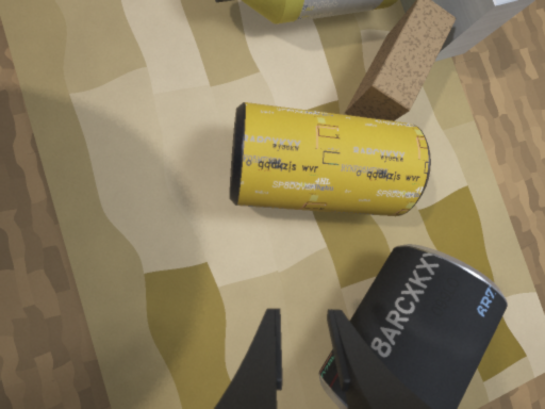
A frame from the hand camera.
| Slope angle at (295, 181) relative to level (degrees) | 37 |
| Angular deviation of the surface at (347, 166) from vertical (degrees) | 73 |
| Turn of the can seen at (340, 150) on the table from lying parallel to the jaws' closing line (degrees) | 2 |
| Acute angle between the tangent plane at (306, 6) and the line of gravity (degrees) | 4 |
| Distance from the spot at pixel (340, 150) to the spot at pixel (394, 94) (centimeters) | 7.1 |
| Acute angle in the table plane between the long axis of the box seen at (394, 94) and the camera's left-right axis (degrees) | 61 |
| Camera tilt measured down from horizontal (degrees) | 78 |
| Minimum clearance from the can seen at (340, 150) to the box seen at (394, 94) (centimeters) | 0.6 |
